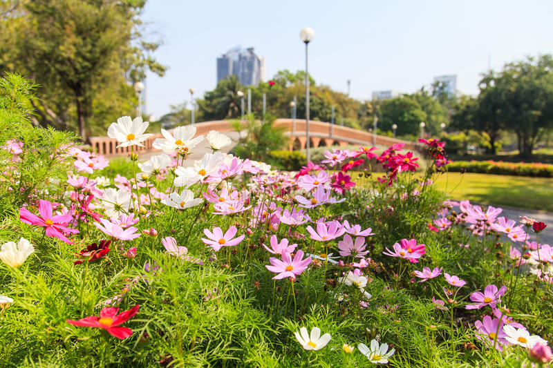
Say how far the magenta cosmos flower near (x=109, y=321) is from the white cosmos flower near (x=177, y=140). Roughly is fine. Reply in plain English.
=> Around 24 centimetres.
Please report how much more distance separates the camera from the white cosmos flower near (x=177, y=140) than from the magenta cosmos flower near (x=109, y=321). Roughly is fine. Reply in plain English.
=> Around 9 centimetres, I think.
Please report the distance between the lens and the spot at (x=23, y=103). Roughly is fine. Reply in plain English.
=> Maybe 60 centimetres.
